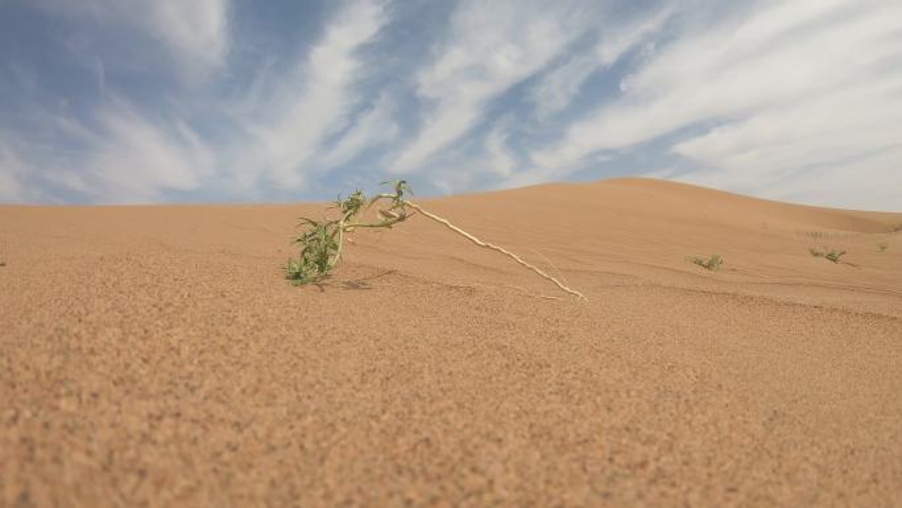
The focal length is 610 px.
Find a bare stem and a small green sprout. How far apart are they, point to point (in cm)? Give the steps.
Bare stem: pixel (492, 247), depth ≈ 56.7 cm
Small green sprout: pixel (354, 217), depth ≈ 59.8 cm
Offset in the image plane ≈ 13.8 cm
Depth offset = 59.8 − 56.7 = 3.1 cm
Straight-line distance = √(offset in the image plane² + depth offset²) = √(13.8² + 3.1²) = 14.1 cm
